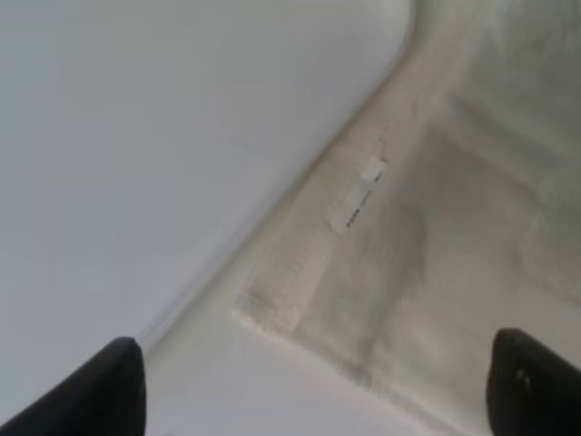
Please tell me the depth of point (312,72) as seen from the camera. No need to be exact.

I'd estimate 20 centimeters.

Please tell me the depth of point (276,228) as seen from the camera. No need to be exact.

I'd estimate 19 centimeters.

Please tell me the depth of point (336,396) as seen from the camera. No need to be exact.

I'd estimate 18 centimeters.

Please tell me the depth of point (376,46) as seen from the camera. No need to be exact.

I'd estimate 20 centimeters.

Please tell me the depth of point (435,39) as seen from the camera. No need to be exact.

I'd estimate 20 centimeters.

